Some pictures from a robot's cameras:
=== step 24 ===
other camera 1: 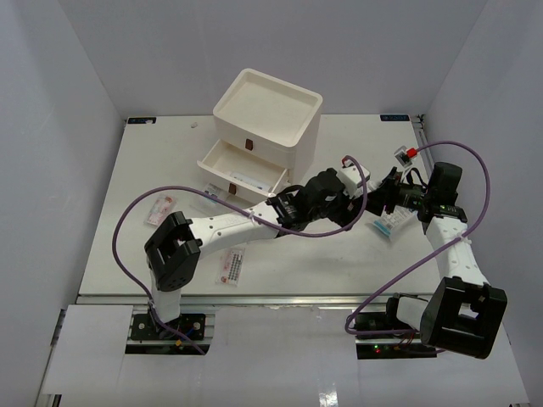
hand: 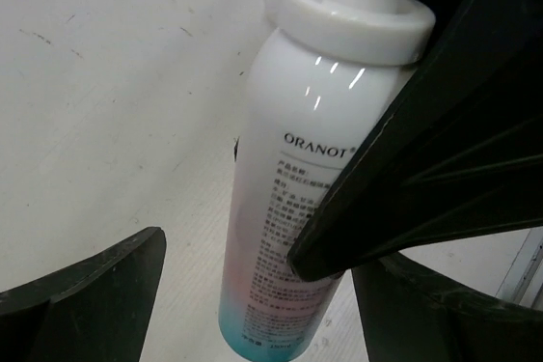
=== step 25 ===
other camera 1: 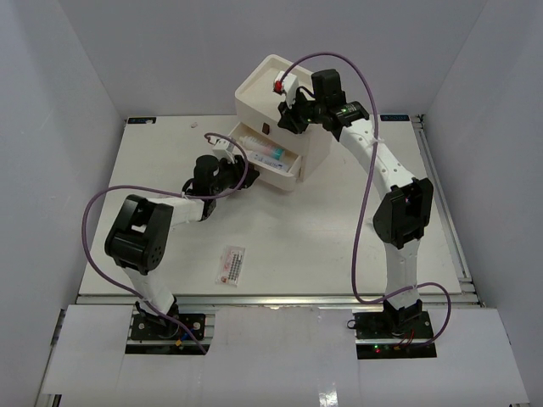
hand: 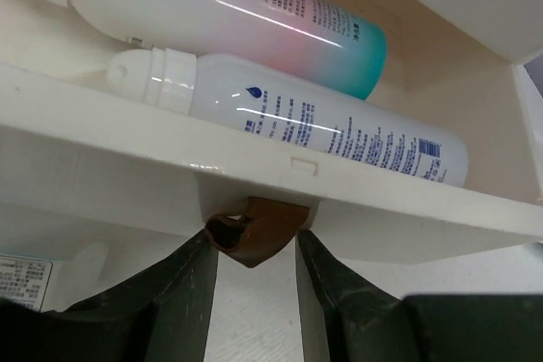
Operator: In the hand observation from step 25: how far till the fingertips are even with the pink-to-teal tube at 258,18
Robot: About 6.4 centimetres along the axis.
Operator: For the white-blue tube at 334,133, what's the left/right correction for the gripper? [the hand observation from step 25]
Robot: About 3.0 centimetres right, I think.
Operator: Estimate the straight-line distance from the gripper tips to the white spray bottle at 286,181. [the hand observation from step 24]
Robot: Approximately 6.0 centimetres.
